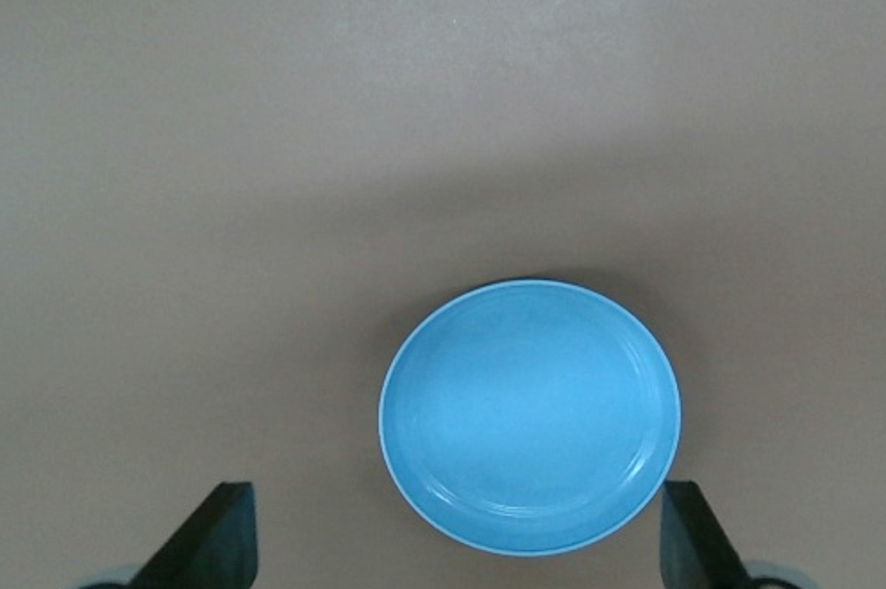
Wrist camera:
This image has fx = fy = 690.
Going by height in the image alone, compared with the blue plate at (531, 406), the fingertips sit lower.
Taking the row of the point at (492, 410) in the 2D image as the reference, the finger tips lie below it.
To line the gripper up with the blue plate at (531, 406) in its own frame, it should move 29 millimeters to the right and 81 millimeters down.
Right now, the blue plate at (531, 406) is 317 millimeters from the gripper tips.
